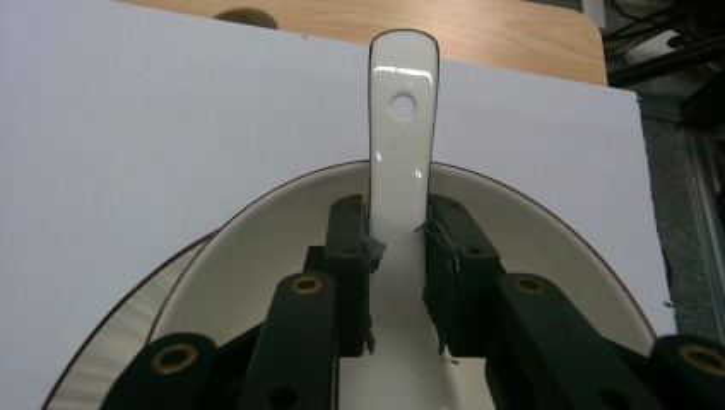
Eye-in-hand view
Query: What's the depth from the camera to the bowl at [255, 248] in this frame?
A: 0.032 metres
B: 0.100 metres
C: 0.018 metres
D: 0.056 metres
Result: B
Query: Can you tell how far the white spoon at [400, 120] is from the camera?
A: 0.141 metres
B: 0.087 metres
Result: B
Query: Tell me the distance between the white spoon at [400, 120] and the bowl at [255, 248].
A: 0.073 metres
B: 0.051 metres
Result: B
